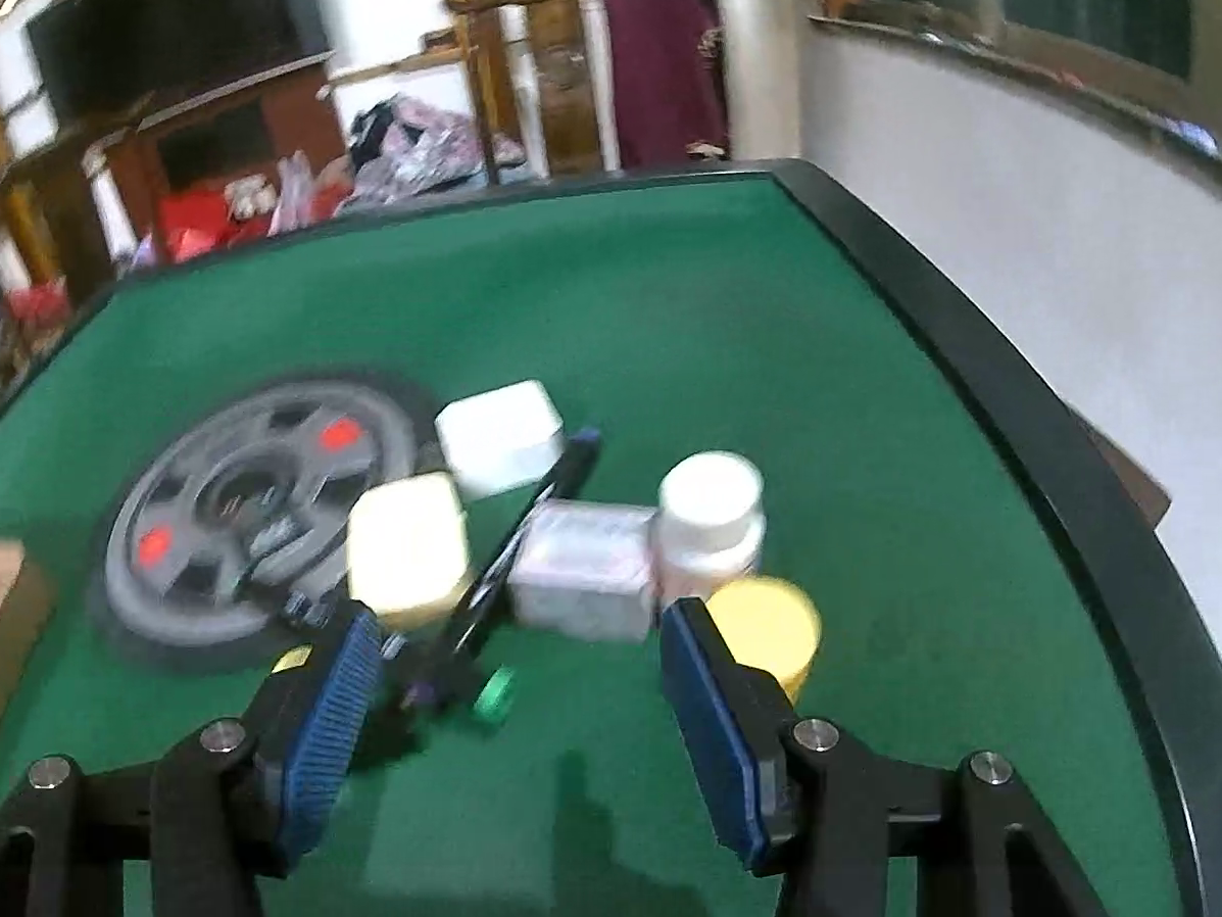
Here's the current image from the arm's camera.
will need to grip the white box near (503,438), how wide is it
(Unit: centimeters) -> 5.7
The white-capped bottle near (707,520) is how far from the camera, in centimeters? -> 18.9
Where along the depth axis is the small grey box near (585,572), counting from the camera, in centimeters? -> 21.2
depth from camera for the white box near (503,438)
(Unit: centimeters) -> 29.3
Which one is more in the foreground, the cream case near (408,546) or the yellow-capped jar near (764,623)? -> yellow-capped jar
